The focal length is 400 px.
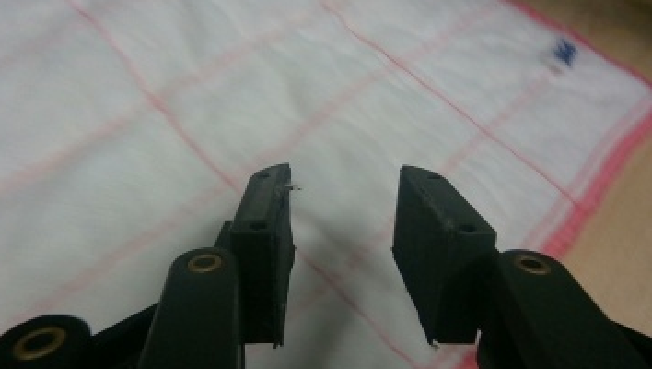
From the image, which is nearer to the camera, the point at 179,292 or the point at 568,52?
the point at 179,292

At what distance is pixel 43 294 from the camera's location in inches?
4.59

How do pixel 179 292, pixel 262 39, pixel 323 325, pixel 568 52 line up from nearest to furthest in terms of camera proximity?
pixel 179 292
pixel 323 325
pixel 262 39
pixel 568 52

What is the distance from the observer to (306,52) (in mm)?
185

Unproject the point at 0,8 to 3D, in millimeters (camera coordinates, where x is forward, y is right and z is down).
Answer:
(170, -146, -79)

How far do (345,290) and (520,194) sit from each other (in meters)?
0.081

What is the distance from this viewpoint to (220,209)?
0.458 ft

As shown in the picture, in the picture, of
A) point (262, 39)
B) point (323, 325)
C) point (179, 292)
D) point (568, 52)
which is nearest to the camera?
point (179, 292)

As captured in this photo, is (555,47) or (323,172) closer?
(323,172)

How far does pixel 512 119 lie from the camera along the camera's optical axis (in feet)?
0.593

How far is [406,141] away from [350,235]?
0.163 ft

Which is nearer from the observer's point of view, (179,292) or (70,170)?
(179,292)

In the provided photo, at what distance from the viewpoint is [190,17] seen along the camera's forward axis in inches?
7.27

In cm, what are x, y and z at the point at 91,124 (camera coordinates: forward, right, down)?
(14.9, -9.1, -2.3)

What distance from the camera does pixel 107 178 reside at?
0.455 feet

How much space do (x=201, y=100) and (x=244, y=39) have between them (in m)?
0.041

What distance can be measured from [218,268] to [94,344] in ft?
0.068

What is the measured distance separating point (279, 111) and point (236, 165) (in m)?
0.031

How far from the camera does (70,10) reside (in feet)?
0.577

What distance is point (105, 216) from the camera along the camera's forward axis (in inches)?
5.18

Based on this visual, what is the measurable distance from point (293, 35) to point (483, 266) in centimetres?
15.3

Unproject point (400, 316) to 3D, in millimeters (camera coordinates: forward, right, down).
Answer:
(132, 24, 43)

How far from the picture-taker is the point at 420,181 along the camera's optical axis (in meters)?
0.092
